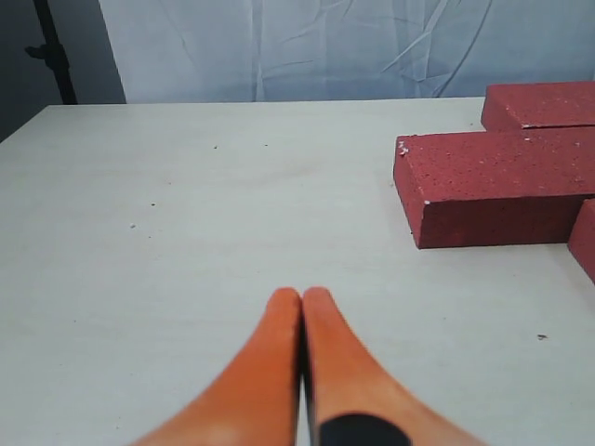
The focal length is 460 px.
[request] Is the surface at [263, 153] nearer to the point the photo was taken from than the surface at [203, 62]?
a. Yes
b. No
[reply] a
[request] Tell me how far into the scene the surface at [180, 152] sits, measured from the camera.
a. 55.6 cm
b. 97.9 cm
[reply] a
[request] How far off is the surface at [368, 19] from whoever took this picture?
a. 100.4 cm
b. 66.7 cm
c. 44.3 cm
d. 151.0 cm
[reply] b
